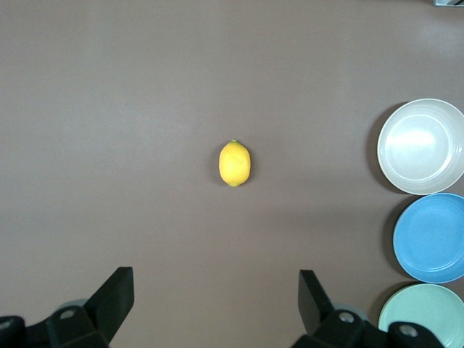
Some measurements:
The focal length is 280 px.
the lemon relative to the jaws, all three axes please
10 mm to the right, 66 mm up and 379 mm forward in the gripper frame.
